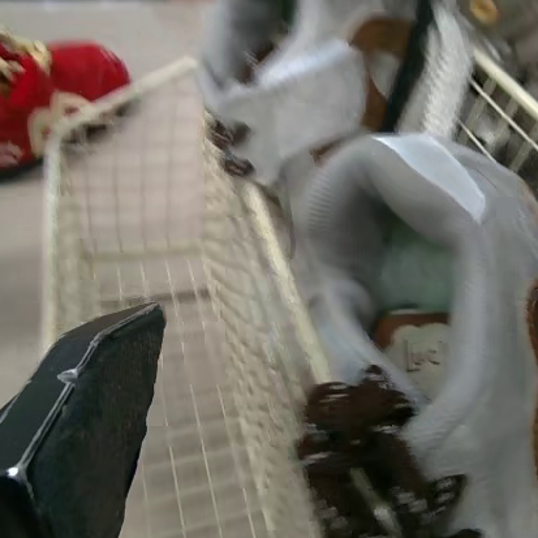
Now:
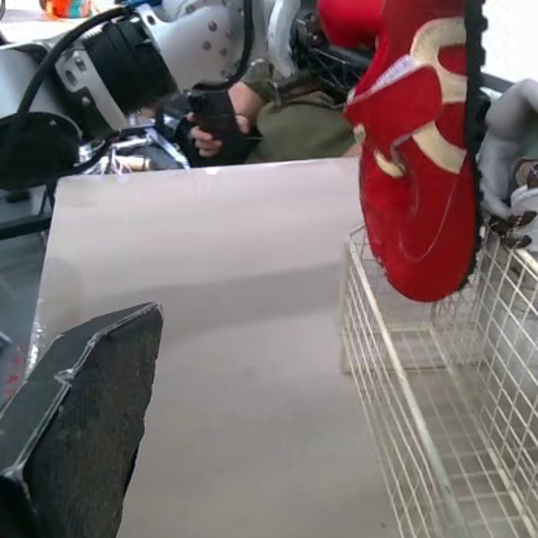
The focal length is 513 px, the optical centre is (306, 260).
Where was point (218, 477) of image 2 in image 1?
out of view
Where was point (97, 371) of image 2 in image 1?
on the gripper
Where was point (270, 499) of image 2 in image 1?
out of view
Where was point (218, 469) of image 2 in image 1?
out of view
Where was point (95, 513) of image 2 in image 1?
on the gripper
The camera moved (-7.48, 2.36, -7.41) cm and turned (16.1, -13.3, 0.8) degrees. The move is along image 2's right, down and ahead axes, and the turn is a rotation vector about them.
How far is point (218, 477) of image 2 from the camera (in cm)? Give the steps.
Same point in image 1: out of view, so can't triangulate
Depth: about 27.5 cm
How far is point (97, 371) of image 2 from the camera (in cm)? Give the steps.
Same point in image 1: it moves with the camera, so can't triangulate
Depth: about 7.2 cm
